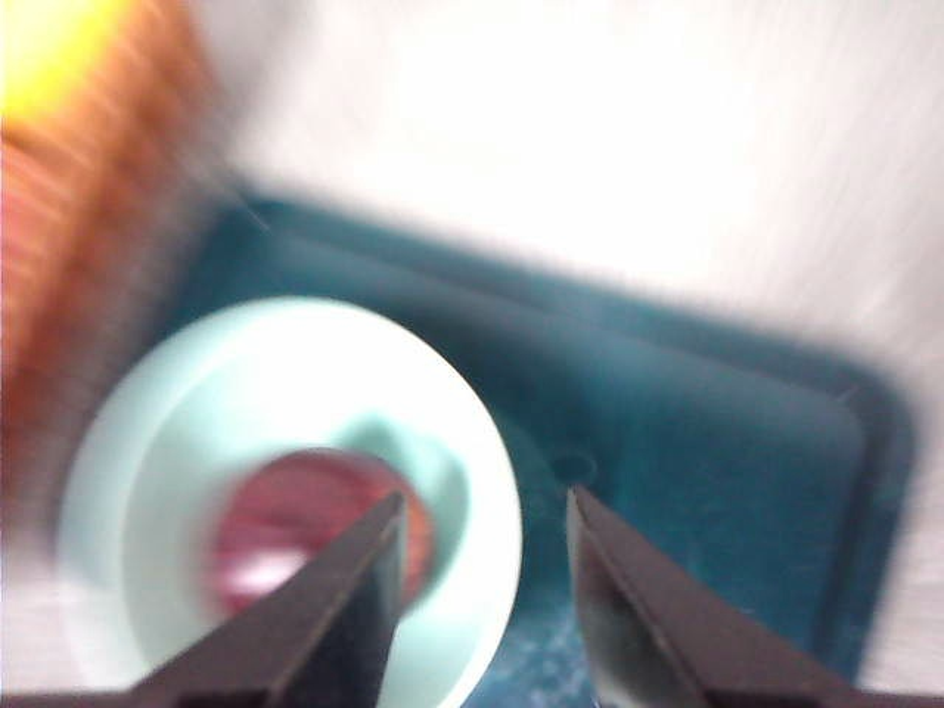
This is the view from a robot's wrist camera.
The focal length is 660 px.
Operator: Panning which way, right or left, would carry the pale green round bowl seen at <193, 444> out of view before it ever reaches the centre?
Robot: Right
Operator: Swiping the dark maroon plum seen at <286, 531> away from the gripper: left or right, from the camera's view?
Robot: Left
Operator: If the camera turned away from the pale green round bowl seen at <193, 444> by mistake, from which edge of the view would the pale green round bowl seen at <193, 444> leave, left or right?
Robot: Left
